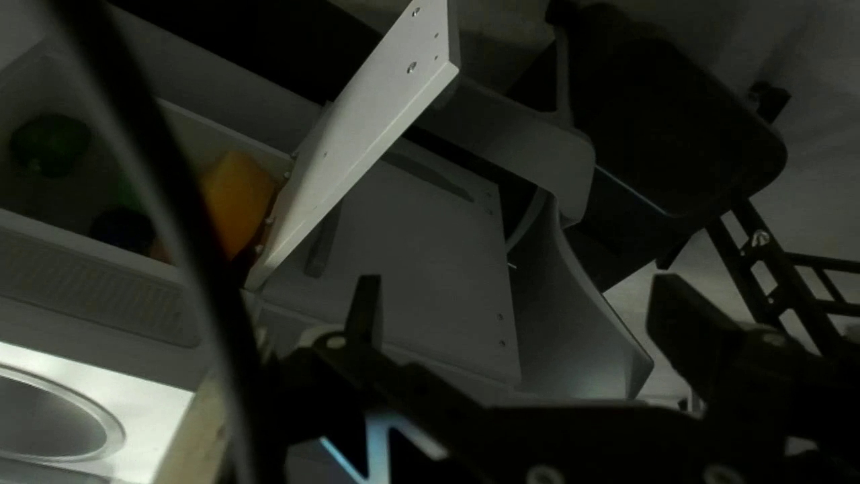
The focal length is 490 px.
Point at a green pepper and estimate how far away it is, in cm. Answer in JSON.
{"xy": [50, 142], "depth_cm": 45.2}
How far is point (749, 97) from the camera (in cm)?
115.5
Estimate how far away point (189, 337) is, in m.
0.306
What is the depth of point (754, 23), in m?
1.038
